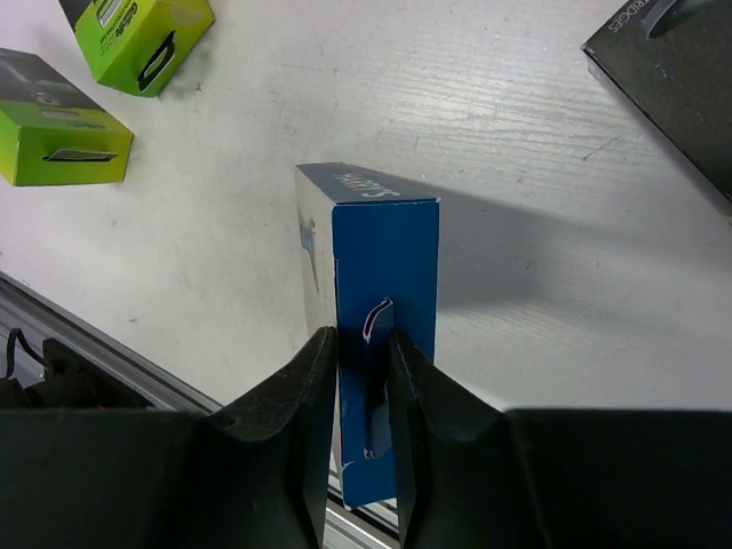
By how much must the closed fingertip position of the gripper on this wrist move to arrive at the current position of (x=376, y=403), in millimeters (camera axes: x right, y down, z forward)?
(7, 25, 1)

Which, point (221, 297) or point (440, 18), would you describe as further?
point (221, 297)

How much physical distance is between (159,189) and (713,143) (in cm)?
41.8

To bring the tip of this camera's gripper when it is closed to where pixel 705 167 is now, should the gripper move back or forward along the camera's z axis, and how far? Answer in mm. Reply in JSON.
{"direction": "forward", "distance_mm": 31}

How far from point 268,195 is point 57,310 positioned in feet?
1.30

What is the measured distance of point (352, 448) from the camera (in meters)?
0.16

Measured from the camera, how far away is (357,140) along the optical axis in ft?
1.03

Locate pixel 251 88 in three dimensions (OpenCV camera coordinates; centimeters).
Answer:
(-8.8, -14.5, 35.2)

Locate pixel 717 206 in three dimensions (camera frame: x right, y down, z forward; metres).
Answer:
(0.177, -0.033, 0.223)

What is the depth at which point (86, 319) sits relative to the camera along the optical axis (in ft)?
1.77

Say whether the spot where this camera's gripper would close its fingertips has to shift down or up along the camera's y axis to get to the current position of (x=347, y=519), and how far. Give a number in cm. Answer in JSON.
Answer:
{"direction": "down", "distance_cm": 20.2}

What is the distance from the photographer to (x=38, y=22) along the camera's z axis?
47.1 cm

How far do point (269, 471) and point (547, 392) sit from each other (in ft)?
0.90

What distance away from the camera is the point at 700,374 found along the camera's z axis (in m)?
0.24

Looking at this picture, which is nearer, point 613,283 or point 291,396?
point 291,396

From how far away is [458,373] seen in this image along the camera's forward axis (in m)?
0.31

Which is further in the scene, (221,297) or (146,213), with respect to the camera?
(146,213)

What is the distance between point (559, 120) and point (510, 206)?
5.4 cm

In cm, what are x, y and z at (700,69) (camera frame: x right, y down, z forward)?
(13.2, -8.0, 17.5)

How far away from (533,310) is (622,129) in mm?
112

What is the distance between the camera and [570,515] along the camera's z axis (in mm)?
29

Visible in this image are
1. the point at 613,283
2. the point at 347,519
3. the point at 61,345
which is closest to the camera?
the point at 613,283

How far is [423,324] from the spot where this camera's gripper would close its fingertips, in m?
0.02

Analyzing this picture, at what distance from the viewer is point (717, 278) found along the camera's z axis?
229 mm

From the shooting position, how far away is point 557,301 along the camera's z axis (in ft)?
0.89

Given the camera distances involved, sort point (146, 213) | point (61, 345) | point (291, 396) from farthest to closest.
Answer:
point (61, 345) → point (146, 213) → point (291, 396)

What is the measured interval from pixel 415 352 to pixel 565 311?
189 millimetres
